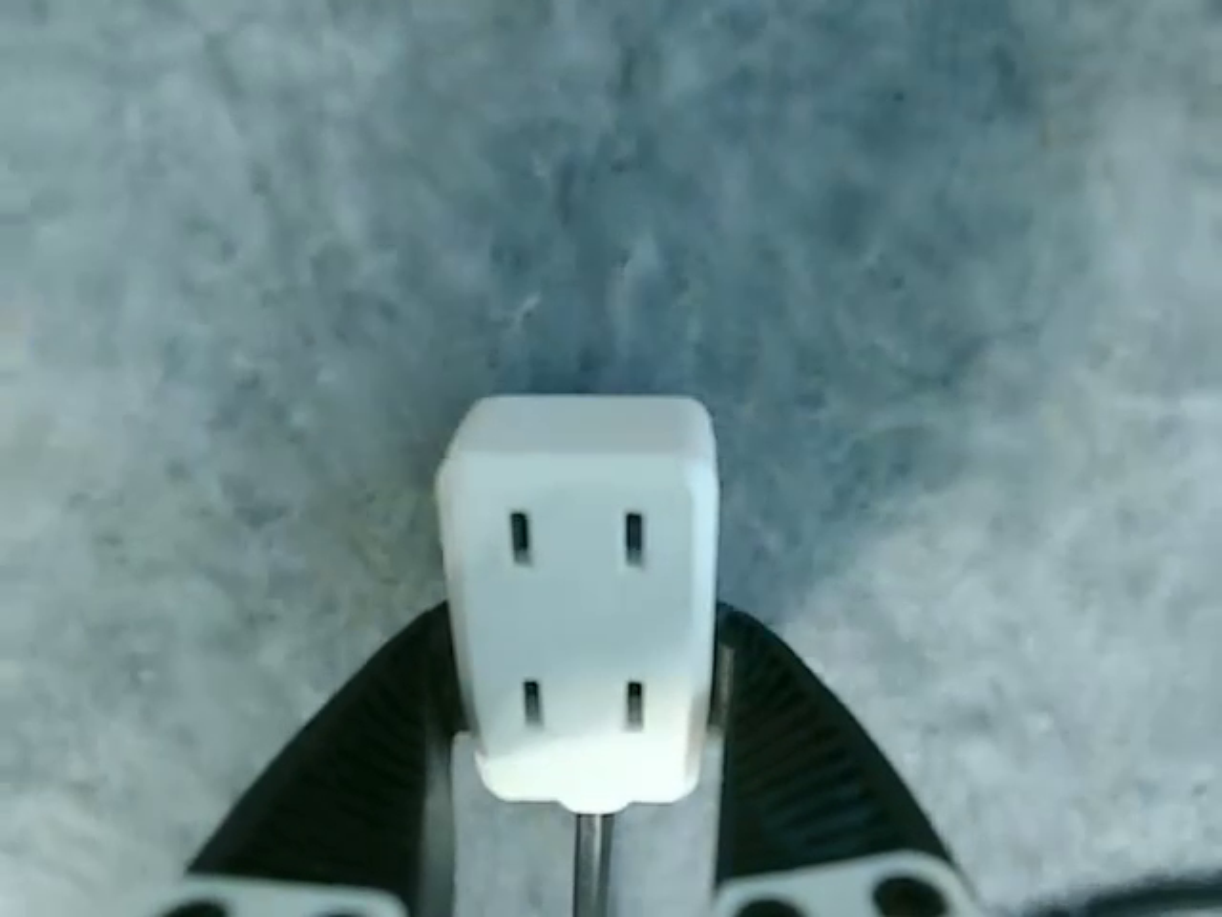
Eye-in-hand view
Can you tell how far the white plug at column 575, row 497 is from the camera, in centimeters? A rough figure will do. 9
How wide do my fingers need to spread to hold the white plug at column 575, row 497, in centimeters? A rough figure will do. 3
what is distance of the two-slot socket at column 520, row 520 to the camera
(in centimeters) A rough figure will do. 9
